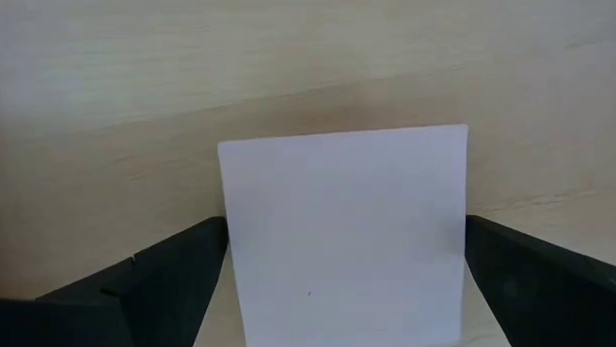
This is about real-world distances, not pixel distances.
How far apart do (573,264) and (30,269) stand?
172 millimetres

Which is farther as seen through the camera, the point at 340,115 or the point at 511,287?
the point at 340,115

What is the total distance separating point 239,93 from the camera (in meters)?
0.107

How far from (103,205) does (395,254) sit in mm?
104

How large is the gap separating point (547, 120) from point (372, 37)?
6.5cm

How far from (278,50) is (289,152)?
0.112 feet

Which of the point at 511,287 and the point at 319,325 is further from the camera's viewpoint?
the point at 319,325

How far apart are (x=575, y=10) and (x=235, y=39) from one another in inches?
4.18

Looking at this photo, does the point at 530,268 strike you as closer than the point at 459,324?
Yes

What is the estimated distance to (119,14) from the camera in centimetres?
10.2

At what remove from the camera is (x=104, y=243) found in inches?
4.72

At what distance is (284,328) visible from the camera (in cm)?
10.6

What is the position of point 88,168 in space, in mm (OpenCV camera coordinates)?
(-77, -2, 113)

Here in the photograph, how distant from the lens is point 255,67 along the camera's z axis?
0.105m

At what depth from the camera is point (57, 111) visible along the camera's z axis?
4.28 inches

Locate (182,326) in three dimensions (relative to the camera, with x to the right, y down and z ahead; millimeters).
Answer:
(-31, 38, 79)

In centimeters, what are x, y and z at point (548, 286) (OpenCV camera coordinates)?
(5.3, 2.5, 7.0)

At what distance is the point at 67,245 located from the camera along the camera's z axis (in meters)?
0.120

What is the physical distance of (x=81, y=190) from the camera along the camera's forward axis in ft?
0.379

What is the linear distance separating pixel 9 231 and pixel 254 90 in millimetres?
106

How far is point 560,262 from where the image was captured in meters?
0.069
